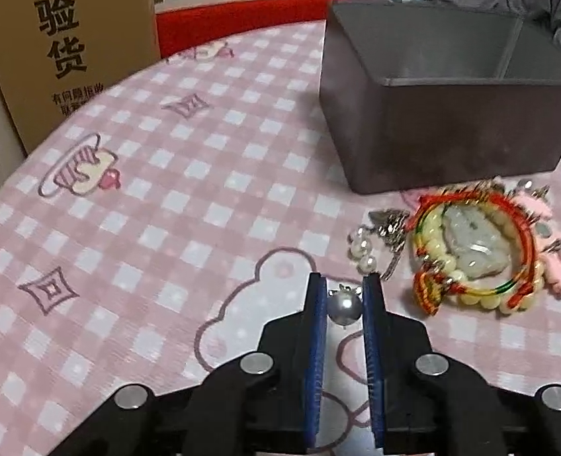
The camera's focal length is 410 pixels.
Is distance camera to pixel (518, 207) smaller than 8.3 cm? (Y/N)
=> N
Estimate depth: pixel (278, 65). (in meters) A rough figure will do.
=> approximately 0.28 m
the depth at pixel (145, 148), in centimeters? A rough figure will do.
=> approximately 23 cm
